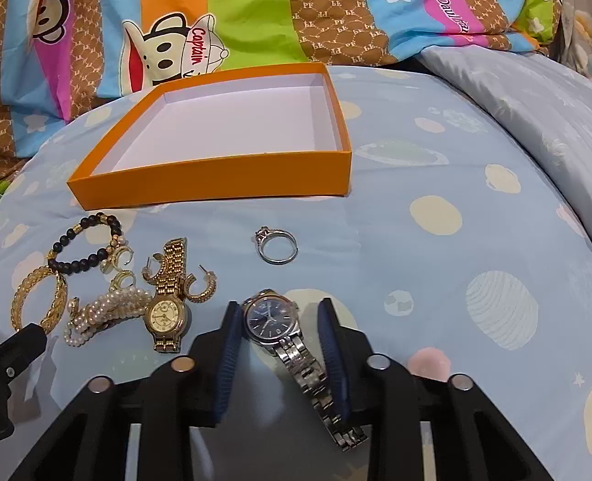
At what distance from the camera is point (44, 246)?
0.556 feet

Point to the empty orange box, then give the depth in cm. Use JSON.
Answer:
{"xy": [210, 182], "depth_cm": 17.0}

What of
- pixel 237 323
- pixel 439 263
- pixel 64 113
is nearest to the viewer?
pixel 237 323

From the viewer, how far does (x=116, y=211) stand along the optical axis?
18.3 cm

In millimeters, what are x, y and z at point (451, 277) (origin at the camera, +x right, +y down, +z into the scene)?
(82, 19, 133)

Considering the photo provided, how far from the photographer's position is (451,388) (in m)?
0.064

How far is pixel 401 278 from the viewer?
136mm

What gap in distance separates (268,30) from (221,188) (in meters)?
0.397

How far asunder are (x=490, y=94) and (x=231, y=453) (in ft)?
1.275

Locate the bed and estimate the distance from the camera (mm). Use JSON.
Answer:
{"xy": [439, 299], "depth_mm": 126}

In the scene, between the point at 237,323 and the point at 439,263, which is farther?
the point at 439,263

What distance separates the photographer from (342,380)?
0.244ft

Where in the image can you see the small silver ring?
(276, 245)

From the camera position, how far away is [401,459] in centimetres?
4.4

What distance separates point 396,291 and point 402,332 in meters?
0.021

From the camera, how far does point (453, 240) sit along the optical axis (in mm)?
148

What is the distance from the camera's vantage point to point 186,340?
0.399 ft

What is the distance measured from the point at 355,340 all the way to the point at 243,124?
0.226 meters

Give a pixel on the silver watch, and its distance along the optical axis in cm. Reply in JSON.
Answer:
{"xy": [279, 327], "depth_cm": 11.9}

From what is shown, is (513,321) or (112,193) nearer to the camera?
(513,321)

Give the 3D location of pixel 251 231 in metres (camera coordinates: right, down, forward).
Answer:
(-0.025, -0.005, 0.162)
